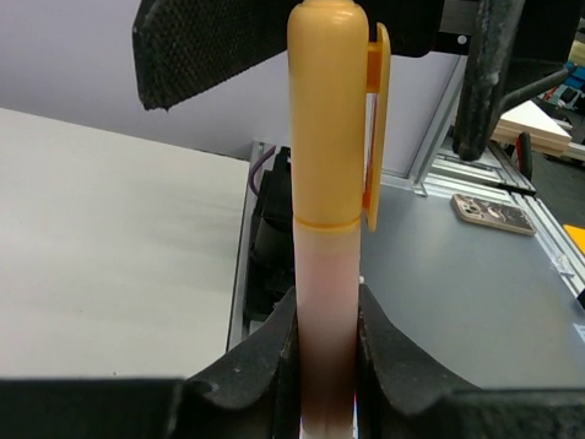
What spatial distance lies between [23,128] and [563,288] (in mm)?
818

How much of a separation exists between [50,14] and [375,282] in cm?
58.8

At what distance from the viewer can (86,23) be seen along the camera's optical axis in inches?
28.31

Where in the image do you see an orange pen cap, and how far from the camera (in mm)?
[330, 112], 82 mm

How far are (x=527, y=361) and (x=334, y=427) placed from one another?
0.527 meters

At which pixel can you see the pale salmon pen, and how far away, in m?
(328,265), 0.098 m

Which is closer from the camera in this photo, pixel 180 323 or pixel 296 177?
pixel 296 177

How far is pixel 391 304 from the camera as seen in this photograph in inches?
22.68

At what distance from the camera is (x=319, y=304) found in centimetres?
10.3

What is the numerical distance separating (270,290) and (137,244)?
0.527ft

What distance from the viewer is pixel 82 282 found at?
493 millimetres

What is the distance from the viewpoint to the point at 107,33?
72.7 centimetres

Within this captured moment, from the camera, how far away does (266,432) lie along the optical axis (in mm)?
69

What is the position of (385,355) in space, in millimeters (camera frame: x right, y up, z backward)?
(18, -26, -89)

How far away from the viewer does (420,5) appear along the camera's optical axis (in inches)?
5.21

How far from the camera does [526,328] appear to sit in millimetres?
603

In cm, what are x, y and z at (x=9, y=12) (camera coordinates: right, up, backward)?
(-39.4, 28.8, -71.0)

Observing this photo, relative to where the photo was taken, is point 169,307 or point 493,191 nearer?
point 169,307

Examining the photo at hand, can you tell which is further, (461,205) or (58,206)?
(461,205)
